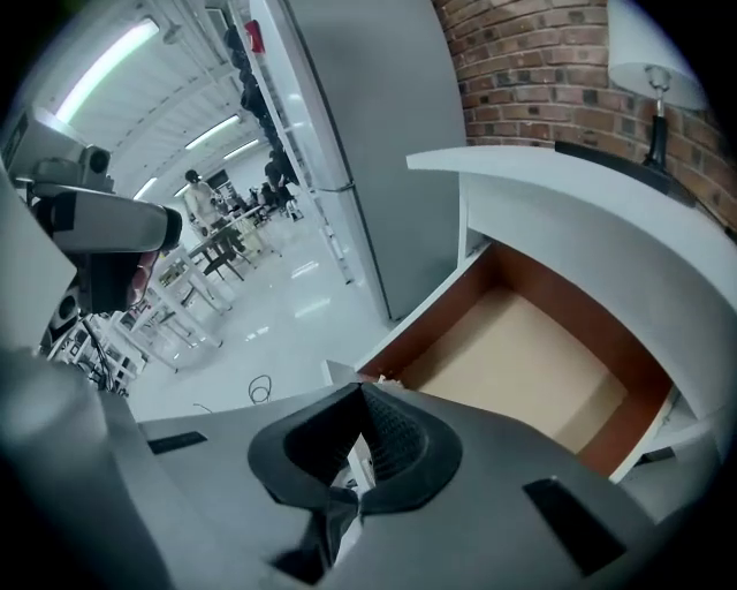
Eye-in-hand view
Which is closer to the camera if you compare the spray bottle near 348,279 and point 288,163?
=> I can't answer that: there isn't a spray bottle in the photo.
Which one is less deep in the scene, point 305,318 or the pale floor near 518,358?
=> The pale floor near 518,358
